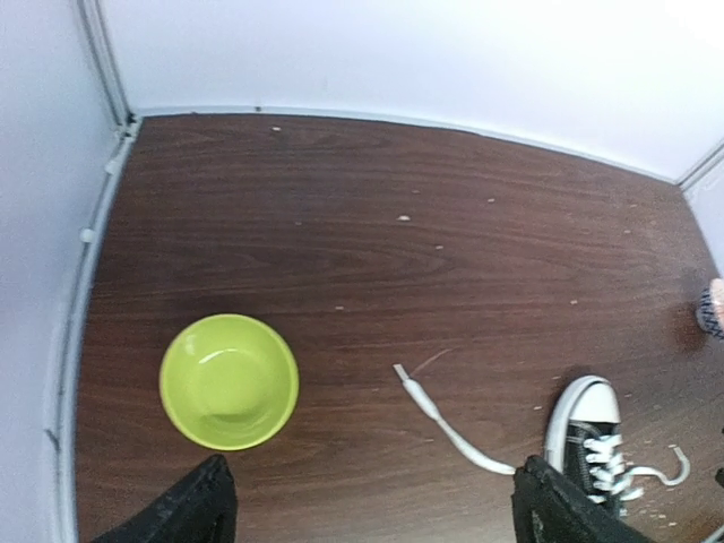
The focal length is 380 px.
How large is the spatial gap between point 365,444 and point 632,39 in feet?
2.126

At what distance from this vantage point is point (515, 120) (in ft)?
1.831

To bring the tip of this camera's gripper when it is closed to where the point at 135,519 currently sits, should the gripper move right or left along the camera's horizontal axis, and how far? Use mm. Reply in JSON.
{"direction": "left", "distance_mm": 50}

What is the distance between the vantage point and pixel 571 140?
1.962 ft

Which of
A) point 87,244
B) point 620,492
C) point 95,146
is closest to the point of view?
point 620,492

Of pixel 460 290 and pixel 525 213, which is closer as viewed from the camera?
pixel 460 290

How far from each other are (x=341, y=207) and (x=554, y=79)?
0.387 meters

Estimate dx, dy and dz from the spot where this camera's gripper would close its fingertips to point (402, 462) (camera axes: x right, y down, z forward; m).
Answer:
(0.028, 0.118, 0.242)

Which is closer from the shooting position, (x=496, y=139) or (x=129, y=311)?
(x=129, y=311)

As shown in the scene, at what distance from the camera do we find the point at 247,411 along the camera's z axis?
0.319 m

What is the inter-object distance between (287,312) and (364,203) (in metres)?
0.166

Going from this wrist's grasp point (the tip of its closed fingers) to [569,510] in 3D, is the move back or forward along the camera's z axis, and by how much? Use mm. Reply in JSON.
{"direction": "back", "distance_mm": 30}

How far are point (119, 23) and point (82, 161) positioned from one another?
0.186 metres

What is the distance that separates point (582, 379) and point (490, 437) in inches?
5.10

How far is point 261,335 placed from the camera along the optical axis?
31.8 centimetres

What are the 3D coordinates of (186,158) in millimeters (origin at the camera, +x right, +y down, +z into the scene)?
(-237, -159, 431)

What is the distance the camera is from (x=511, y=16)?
388 mm

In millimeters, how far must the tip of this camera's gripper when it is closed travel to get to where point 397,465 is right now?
270

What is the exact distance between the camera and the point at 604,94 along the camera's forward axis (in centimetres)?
49.5

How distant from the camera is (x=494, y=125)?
1.859 feet

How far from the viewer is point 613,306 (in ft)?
1.548

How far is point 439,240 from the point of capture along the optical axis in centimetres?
45.2

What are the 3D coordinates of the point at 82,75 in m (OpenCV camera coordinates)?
(-0.369, -0.265, 0.338)

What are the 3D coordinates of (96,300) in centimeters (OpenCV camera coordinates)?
(-29.4, 1.8, 33.5)

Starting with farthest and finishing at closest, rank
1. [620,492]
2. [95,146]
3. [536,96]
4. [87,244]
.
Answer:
1. [536,96]
2. [95,146]
3. [87,244]
4. [620,492]

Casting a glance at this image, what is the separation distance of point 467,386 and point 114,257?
0.411 m

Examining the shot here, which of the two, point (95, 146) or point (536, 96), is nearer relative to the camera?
point (95, 146)
